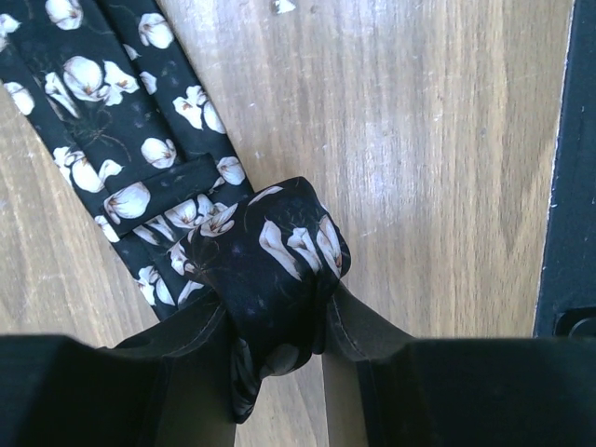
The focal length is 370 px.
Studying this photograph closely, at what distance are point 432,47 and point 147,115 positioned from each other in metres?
0.113

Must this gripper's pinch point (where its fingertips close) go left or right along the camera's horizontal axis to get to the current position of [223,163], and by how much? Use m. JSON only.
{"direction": "left", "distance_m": 0.024}

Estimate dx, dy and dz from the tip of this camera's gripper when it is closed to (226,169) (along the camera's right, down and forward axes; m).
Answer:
(-0.023, -0.043, -0.002)

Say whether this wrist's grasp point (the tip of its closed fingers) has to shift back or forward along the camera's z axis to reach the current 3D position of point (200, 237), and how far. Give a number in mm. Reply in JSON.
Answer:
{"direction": "back", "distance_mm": 34}

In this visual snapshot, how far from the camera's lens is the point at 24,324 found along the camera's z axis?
16.9 centimetres

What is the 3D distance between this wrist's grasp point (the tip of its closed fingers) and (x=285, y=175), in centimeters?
4.1

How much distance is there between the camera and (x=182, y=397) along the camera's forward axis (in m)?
0.061

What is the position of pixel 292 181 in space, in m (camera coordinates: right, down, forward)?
(-0.002, -0.015, 0.120)

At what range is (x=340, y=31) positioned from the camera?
0.139 meters

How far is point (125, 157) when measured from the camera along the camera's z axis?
0.137 metres

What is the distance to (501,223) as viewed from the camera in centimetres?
16.4

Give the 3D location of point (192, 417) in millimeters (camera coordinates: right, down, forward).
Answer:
(-20, 35, 67)

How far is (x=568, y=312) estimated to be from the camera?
17.9cm

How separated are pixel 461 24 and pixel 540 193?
8.0 centimetres

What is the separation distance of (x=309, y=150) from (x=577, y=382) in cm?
13.0

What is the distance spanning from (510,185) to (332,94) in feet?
0.289

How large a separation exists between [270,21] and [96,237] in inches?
4.53

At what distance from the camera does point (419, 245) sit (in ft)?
0.543

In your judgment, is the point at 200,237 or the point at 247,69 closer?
the point at 200,237

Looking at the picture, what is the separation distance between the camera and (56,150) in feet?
0.458

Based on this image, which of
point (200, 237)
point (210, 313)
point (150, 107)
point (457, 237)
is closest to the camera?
point (210, 313)

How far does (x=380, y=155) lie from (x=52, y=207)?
0.462 feet

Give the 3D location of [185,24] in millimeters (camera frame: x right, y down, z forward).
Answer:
(-43, -77, 136)

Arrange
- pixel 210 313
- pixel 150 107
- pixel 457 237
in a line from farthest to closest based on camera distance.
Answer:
1. pixel 457 237
2. pixel 150 107
3. pixel 210 313

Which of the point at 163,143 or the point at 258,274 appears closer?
the point at 258,274

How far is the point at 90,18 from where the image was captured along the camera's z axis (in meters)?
0.127

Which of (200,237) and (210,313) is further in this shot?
(200,237)
